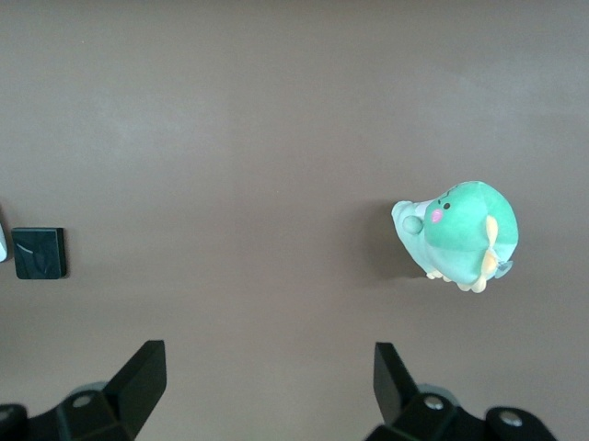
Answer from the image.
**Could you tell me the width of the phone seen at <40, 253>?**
My estimate is 0.075 metres.

